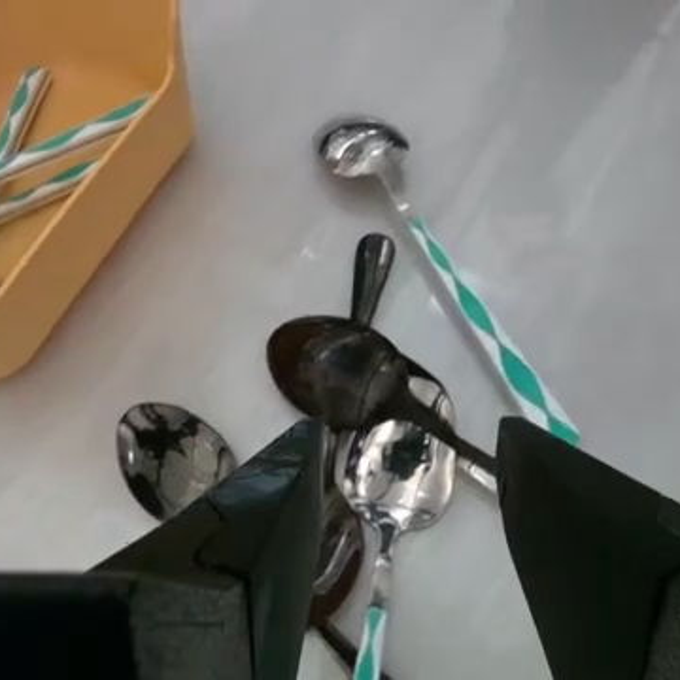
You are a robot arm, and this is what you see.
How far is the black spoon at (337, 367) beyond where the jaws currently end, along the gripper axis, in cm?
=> 14.2cm.
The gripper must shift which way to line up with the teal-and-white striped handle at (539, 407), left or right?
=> Right.
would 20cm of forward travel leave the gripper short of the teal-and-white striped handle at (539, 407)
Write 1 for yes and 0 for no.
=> 0
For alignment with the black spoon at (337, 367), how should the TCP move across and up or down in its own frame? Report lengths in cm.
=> 1.4cm to the left / 4.1cm down.
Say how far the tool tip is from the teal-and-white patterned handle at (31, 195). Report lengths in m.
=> 0.268m.
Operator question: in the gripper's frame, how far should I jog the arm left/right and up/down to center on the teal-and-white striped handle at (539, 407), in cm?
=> 6.9cm to the right / 5.4cm down.
